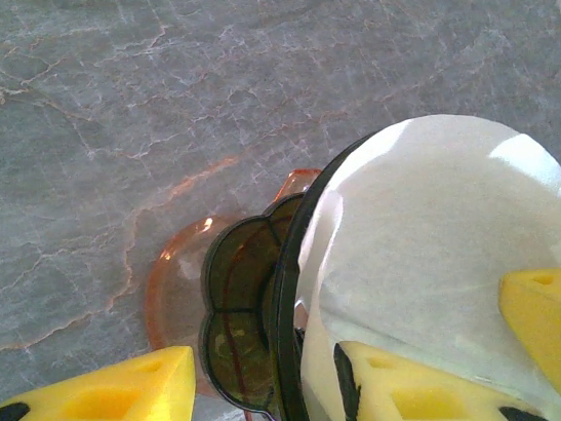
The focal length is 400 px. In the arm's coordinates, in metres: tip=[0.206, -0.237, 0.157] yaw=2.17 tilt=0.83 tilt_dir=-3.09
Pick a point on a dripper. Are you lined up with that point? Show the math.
Dripper: pixel (244, 307)
Where the gripper would land if it went straight down: (263, 364)
Offset right in the picture: about 0.022 m (as if seen from straight overhead; perspective puts the point's pixel left of the landing spot)
Offset up in the picture: about 0.013 m
Picture right, in the arm's axes = (cos(yaw), sin(yaw)) = (cos(2.17), sin(2.17)) = (-0.564, 0.826)
Picture up, in the arm's axes = (-sin(yaw), cos(yaw)) = (-0.826, -0.564)
Move = offset right * picture right + offset up * picture up = 0.022 * (-0.564, 0.826) + 0.013 * (-0.826, -0.564) = (-0.023, 0.011) m
New position = tip + move = (0.206, -0.237) + (-0.023, 0.011) = (0.183, -0.226) m
Distance to move = sqrt((-0.023)^2 + 0.011^2) = 0.025 m
Lined up (within 0.02 m)? 0.025 >= 0.02, so no
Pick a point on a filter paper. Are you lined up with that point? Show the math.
Filter paper: pixel (428, 245)
Where the gripper would land if it went straight down: (263, 364)
Offset right in the picture: about 0.053 m
Offset up in the picture: about 0.030 m
Picture right, in the arm's axes = (cos(yaw), sin(yaw)) = (cos(2.17), sin(2.17)) = (-0.564, 0.826)
Picture up, in the arm's axes = (-sin(yaw), cos(yaw)) = (-0.826, -0.564)
Move = offset right * picture right + offset up * picture up = 0.053 * (-0.564, 0.826) + 0.030 * (-0.826, -0.564) = (-0.055, 0.027) m
New position = tip + move = (0.206, -0.237) + (-0.055, 0.027) = (0.151, -0.210) m
Distance to move = sqrt((-0.055)^2 + 0.027^2) = 0.061 m
Lined up (within 0.02 m)? 0.061 >= 0.02, so no
